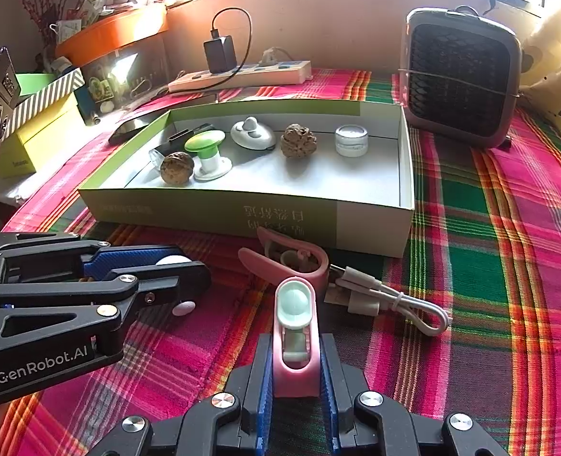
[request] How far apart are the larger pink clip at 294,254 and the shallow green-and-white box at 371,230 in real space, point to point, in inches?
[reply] My estimate is 1.6 in.
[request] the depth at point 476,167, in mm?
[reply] It's roughly 215 mm from the lens.
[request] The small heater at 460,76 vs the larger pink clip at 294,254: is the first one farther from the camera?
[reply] yep
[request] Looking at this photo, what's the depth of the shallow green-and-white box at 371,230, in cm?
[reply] Its depth is about 14.5 cm.
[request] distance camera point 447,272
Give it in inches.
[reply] Roughly 5.6 in.
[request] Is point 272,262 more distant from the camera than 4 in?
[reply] yep
